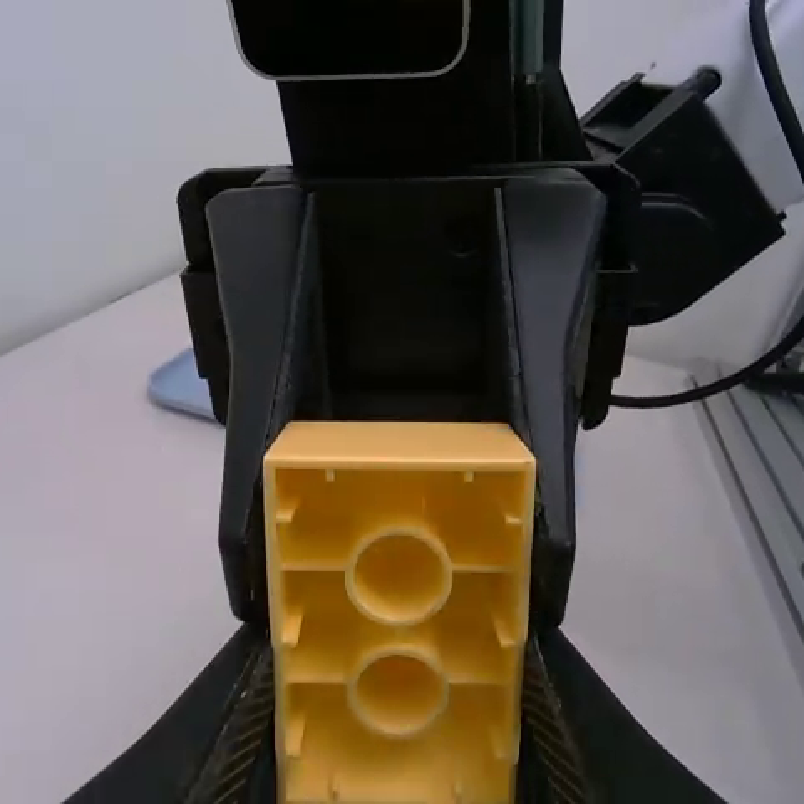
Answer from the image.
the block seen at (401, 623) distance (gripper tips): 1.8 cm
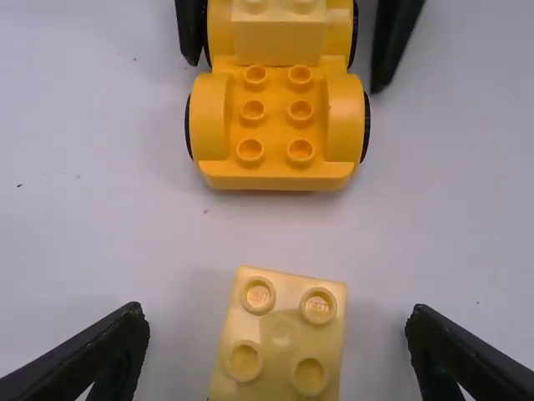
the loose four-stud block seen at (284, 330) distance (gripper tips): 0.9 cm
